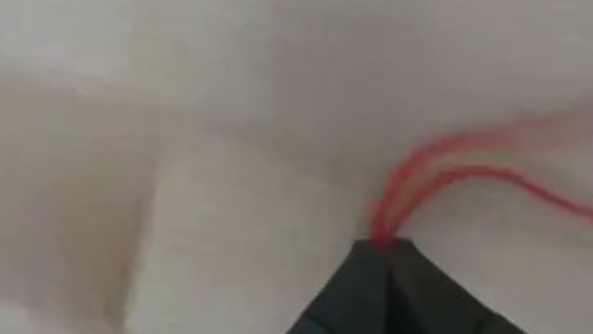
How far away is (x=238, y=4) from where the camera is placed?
0.326ft

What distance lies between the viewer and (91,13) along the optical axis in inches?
3.97

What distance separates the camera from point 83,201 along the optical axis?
0.356 ft

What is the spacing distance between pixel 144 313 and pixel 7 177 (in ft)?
0.119

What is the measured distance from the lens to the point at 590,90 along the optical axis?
99mm

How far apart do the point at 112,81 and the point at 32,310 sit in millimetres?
49

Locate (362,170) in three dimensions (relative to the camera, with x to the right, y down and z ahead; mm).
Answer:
(12, 1, 105)

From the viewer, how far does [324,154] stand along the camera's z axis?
0.104 metres

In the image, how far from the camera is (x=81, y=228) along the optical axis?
110 mm

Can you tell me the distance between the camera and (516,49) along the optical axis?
0.324 ft

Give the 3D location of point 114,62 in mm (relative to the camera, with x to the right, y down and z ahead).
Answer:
(-32, -19, 103)

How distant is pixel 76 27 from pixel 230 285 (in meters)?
0.055

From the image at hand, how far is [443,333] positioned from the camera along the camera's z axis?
0.223 ft

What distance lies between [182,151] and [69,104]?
0.022 meters

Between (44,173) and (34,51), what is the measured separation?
0.073 feet

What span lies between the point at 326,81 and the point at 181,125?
27 millimetres

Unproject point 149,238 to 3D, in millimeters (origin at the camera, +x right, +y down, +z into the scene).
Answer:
(-28, 14, 109)

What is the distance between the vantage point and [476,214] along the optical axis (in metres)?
0.105
